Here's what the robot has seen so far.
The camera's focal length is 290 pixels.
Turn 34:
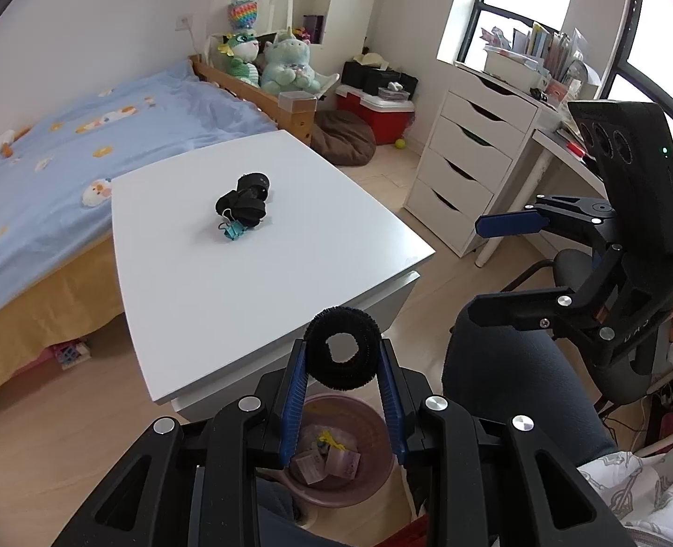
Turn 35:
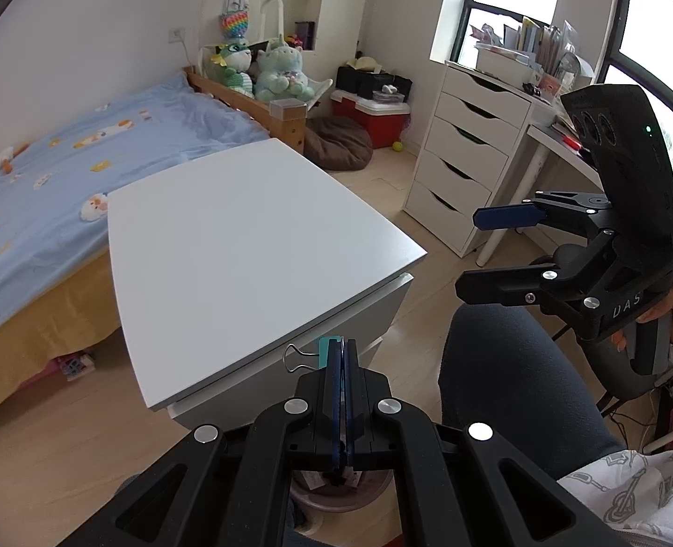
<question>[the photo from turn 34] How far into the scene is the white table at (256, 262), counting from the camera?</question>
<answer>29.0 cm</answer>
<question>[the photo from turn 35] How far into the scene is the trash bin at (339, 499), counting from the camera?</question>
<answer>41.8 cm</answer>
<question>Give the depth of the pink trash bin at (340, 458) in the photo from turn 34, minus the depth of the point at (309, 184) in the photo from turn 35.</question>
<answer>11.0 cm</answer>
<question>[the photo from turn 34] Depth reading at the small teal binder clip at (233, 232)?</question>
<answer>30.3 cm</answer>
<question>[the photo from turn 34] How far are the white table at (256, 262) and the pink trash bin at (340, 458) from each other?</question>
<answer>47.9 cm</answer>
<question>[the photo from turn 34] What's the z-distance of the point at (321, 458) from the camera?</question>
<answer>52.0 cm</answer>
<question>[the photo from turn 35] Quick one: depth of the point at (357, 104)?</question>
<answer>144.1 cm</answer>
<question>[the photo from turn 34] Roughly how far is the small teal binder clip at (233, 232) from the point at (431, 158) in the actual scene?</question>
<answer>94.9 cm</answer>
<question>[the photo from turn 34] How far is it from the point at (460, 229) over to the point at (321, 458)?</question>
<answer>93.0 cm</answer>
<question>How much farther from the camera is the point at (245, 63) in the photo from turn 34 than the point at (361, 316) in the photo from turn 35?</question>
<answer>61.2 cm</answer>
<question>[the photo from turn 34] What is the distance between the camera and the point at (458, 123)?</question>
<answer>85.1 cm</answer>
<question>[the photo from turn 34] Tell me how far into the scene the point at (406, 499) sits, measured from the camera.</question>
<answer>51.5 cm</answer>
